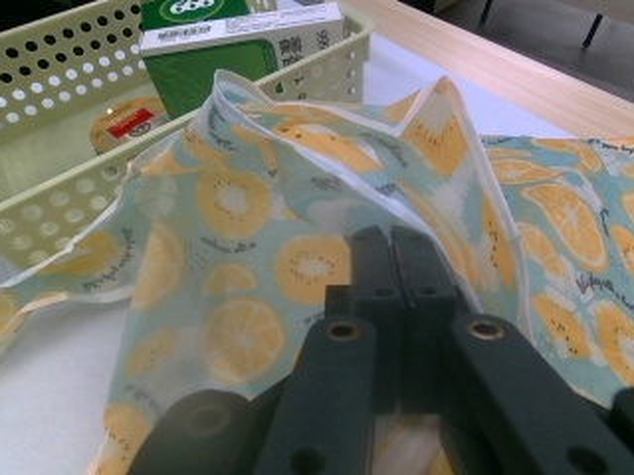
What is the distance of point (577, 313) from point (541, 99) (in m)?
0.251

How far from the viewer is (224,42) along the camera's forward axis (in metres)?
0.295

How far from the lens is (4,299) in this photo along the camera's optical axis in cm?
26.3

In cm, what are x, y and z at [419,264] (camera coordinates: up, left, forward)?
(-0.6, -2.2, 9.0)

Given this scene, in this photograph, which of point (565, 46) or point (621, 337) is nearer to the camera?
point (621, 337)

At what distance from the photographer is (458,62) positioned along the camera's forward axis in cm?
43.4

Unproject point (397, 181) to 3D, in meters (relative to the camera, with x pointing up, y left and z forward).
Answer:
(0.019, -0.027, 0.142)

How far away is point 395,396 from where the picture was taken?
0.261ft

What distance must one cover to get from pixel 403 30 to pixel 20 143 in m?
0.404

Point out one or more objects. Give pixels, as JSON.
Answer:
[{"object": "bag", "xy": [246, 258]}]

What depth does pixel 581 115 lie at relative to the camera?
36.0 cm

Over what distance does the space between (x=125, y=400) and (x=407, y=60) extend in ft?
1.204

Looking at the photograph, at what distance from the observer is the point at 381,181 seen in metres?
0.141

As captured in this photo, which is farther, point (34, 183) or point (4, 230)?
point (34, 183)

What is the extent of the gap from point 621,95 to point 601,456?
166.6cm

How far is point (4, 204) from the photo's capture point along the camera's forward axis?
0.233 meters

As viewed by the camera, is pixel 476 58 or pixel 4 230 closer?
pixel 4 230

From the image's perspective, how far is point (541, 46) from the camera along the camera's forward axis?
5.081 feet
